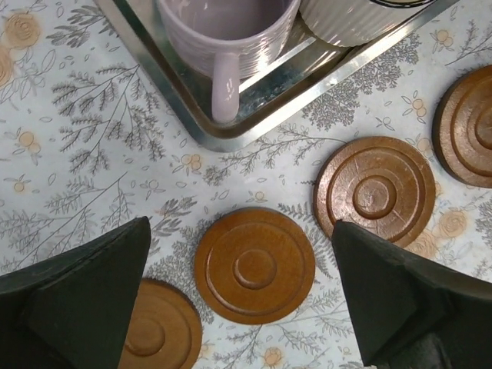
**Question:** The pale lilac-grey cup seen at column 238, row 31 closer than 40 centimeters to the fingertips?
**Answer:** Yes.

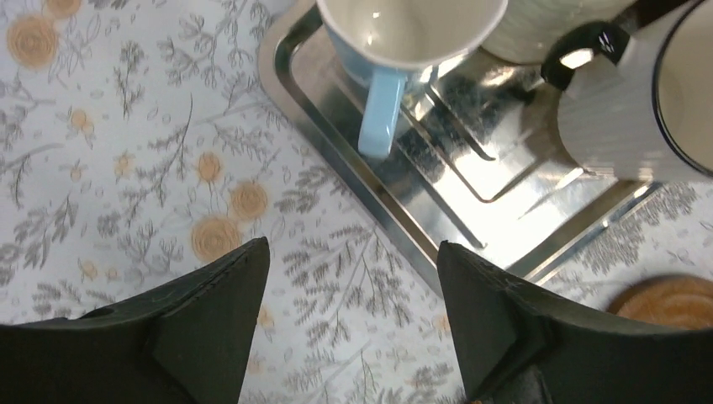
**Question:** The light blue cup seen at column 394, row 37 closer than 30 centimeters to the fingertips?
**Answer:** Yes.

